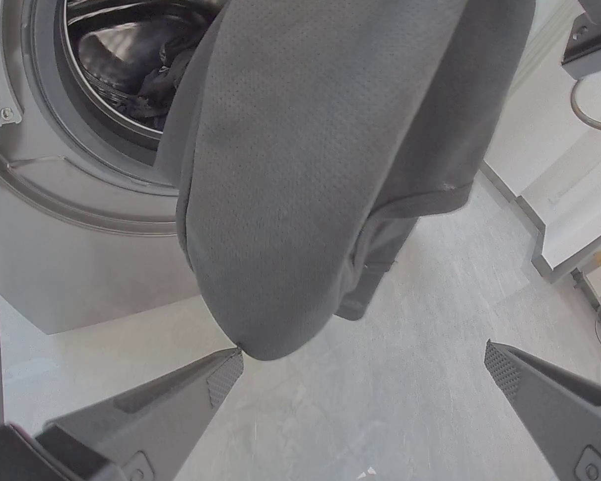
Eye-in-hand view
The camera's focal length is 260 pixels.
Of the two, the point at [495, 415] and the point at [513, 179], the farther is the point at [513, 179].
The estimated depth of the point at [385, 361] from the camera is 582 mm.
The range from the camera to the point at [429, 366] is 609 mm.
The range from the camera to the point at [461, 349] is 679 mm.
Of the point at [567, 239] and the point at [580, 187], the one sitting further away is the point at [580, 187].
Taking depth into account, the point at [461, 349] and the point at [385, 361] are 313 mm apart.
